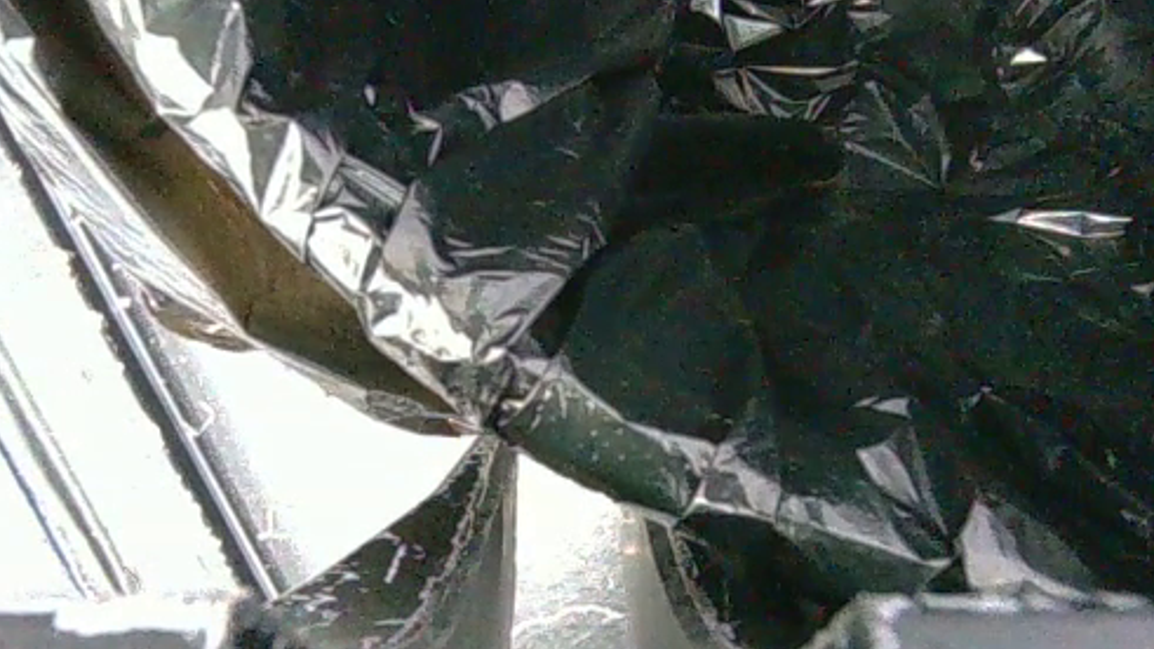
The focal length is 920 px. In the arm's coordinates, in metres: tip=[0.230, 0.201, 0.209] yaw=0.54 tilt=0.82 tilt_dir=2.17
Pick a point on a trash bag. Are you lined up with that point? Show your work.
Trash bag: at (898, 43)
Going straight down, the gripper lands at: (613, 353)
Error right in the image ≈ 0.082 m
Error up in the image ≈ 0.092 m
Image right, in the arm's axes = (cos(yaw), sin(yaw)) = (cos(0.54), sin(0.54)) = (0.858, 0.514)
Image up, in the arm's axes = (-sin(yaw), cos(yaw)) = (-0.514, 0.858)
Move = error right * image right + error up * image up = 0.082 * (0.858, 0.514) + 0.092 * (-0.514, 0.858) = (0.023, 0.121) m
Goal = tip + move = (0.230, 0.201) + (0.023, 0.121) = (0.253, 0.322) m
Length of the move = sqrt(0.023^2 + 0.121^2) = 0.123 m
Lined up (within 0.02 m)? 0.123 >= 0.02, so no
